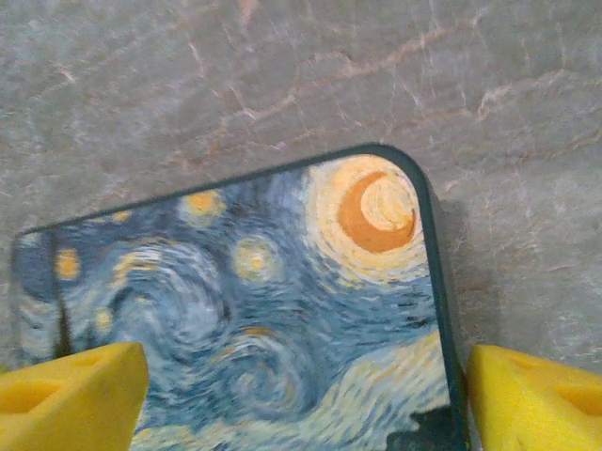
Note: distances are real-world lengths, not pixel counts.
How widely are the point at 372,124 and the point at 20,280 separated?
17.2 centimetres

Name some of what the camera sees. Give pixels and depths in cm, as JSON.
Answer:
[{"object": "blue swirl-painted tin", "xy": [255, 272], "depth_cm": 11.6}]

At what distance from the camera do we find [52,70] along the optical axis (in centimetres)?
25.4

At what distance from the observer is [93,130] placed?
0.789 feet

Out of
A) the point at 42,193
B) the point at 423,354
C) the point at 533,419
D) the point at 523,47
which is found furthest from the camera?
the point at 42,193

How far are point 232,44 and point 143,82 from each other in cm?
6.4

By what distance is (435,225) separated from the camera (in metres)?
0.10

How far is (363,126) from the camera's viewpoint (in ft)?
0.60

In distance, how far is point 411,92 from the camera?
17.6 centimetres

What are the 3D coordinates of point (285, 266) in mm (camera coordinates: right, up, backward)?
(-6, -13, -113)

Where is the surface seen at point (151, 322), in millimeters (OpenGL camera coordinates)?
(-54, -36, -129)

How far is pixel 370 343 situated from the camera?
10.4 cm

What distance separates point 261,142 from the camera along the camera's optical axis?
0.20 metres

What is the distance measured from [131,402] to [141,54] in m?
0.21

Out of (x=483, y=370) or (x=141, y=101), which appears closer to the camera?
(x=483, y=370)

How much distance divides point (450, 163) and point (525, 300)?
0.07 metres

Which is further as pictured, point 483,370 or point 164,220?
point 164,220

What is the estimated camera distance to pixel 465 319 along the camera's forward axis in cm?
16.7
